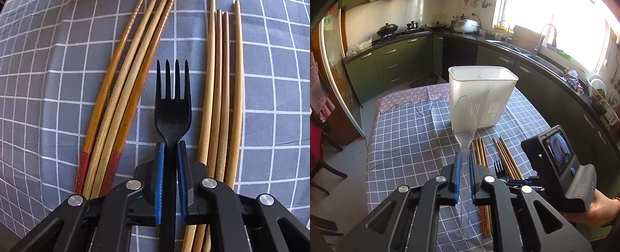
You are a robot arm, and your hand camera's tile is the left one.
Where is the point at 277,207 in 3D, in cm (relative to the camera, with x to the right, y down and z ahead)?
(5.0, 3.6, 6.0)

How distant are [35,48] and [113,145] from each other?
5.73 inches

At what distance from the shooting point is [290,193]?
0.383ft

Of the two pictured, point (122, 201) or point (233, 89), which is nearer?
point (122, 201)

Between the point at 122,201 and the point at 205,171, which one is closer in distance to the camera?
the point at 122,201

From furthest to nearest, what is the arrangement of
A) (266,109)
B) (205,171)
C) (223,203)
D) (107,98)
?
(107,98) → (266,109) → (205,171) → (223,203)

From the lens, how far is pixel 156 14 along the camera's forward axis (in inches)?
5.26

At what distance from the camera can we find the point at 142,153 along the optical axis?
0.140 metres

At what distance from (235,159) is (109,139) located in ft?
0.308

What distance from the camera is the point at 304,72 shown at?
113 millimetres

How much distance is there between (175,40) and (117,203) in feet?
0.400

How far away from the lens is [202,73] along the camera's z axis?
0.131 m

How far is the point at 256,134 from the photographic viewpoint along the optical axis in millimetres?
123

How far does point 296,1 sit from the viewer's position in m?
0.109

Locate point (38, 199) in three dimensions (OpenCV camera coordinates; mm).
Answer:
(-127, 84, 163)

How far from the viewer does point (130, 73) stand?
0.138 meters

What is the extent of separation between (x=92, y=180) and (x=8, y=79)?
168 millimetres

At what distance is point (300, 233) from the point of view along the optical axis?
45mm

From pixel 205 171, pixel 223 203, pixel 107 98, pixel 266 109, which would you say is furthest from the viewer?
pixel 107 98

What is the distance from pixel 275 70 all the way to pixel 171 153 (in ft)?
0.341

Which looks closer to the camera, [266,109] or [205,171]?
[205,171]

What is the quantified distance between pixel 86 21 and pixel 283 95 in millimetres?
190

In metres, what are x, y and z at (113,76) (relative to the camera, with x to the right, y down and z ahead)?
(-0.034, -0.039, 0.144)
